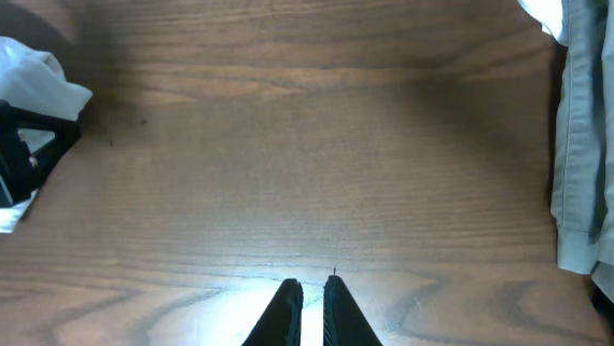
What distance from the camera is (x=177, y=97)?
0.34 m

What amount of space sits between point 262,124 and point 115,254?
18.8cm

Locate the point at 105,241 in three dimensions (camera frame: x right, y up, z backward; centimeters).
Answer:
(-19.5, -6.7, -33.7)

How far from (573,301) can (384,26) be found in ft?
0.96

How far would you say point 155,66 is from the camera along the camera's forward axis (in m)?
0.35

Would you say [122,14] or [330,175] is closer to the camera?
[330,175]

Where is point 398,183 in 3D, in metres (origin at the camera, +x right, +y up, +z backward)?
(0.082, -0.010, -0.313)

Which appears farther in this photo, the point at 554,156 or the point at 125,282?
the point at 125,282

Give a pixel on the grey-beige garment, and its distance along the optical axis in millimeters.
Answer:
(612, 147), 250 millimeters

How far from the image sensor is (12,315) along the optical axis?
34.1cm

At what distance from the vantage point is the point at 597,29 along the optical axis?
268 millimetres

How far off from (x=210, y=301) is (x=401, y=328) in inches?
6.81

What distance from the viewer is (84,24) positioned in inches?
14.24

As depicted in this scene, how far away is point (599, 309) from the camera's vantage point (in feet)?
0.92

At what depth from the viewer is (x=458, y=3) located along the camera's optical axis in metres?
0.32

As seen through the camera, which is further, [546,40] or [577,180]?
[546,40]

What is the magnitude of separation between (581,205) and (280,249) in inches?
9.84

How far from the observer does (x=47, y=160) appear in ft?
0.90
